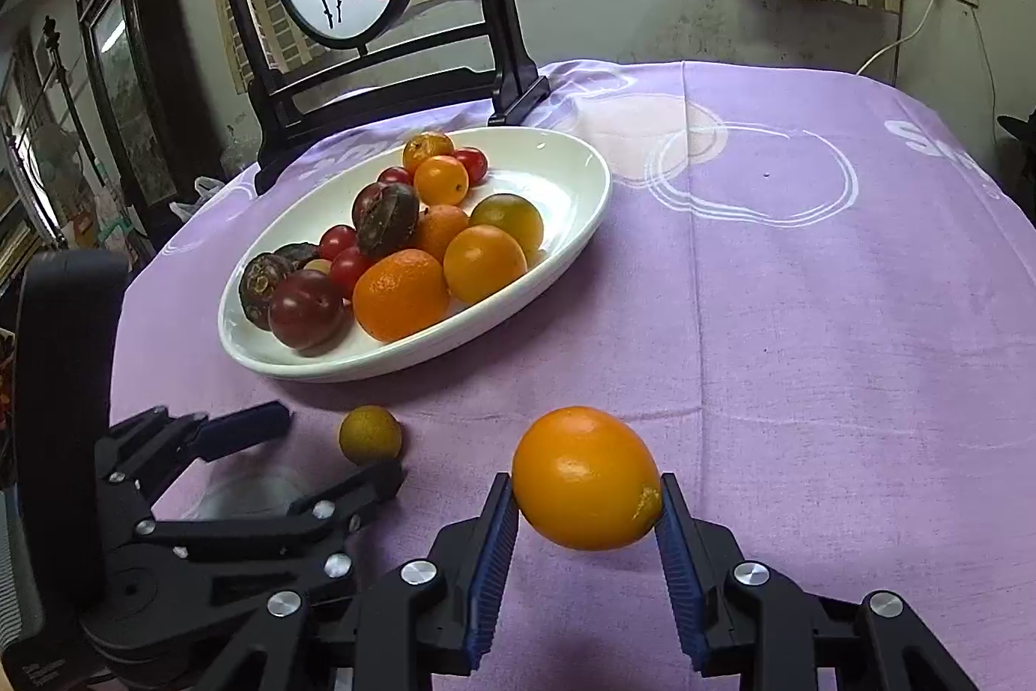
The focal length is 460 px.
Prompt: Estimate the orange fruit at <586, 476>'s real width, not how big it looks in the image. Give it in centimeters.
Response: 3.6 centimeters

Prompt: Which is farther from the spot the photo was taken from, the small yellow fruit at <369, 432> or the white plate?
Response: the white plate

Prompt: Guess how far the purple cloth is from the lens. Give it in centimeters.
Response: 17.1 centimeters

